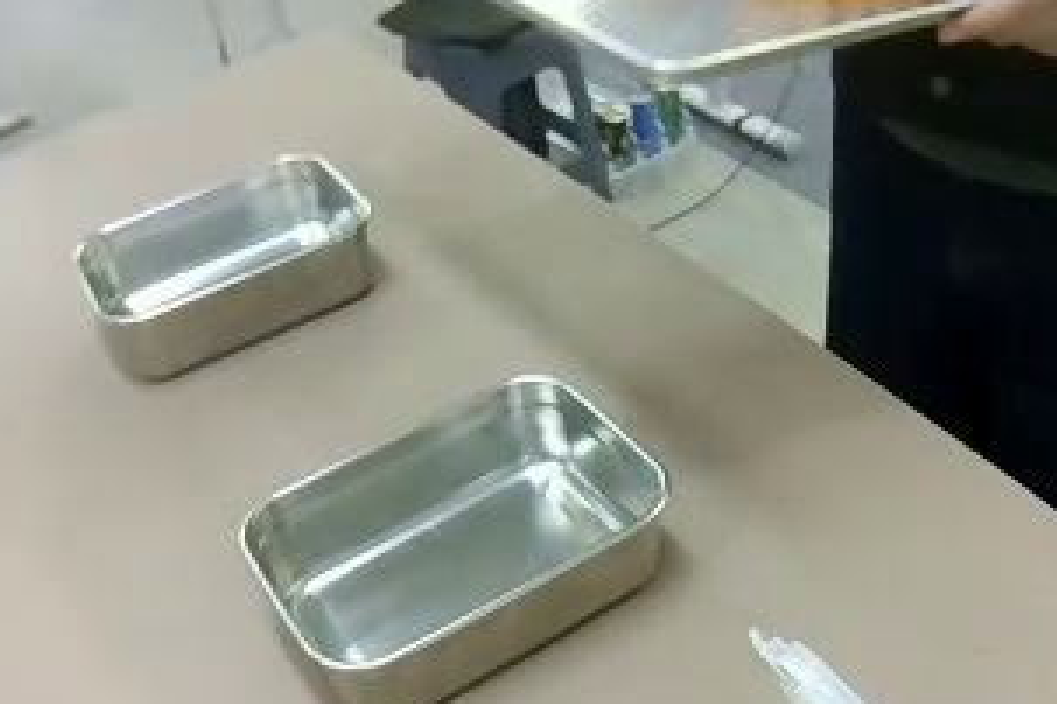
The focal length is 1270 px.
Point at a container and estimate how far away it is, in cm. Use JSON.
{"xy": [474, 537], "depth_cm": 64.7}
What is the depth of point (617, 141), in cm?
267.2
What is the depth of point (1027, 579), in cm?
58.1
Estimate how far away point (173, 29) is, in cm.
347.5
